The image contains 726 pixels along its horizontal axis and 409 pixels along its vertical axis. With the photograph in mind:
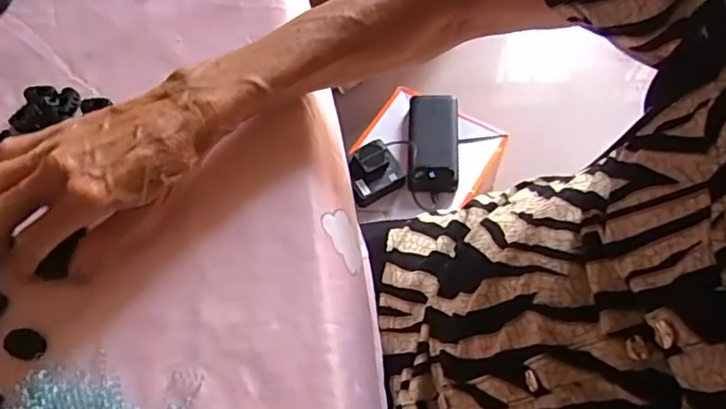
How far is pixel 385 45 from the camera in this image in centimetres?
41.1

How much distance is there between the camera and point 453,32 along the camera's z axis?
0.437m

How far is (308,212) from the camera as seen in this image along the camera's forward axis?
39.7 cm

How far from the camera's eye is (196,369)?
0.344 metres

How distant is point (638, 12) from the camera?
0.322 metres

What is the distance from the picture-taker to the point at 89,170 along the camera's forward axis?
0.334m

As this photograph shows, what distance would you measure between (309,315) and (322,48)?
0.176 m

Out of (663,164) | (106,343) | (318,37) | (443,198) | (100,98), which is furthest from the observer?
(443,198)

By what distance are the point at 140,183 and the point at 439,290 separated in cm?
24.0

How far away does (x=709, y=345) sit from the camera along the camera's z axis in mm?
254

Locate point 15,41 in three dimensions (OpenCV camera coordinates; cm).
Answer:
(-27.5, -12.9, 46.3)

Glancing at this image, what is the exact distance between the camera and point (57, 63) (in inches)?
17.82

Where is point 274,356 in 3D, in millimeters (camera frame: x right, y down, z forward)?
(-52, 90, 347)

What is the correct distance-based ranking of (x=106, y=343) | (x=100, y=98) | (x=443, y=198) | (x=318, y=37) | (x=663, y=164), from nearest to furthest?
1. (x=663, y=164)
2. (x=106, y=343)
3. (x=318, y=37)
4. (x=100, y=98)
5. (x=443, y=198)

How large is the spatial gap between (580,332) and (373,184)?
0.504m

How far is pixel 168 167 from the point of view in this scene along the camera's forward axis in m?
0.353

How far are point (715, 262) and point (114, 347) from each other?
0.325m

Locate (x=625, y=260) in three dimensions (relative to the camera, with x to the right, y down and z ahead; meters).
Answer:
(0.142, 0.031, 0.318)

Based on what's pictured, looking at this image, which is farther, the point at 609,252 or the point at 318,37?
the point at 318,37

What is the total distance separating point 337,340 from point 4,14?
38.2cm

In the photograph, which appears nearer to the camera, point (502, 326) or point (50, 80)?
point (502, 326)

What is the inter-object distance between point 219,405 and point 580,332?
20.9cm
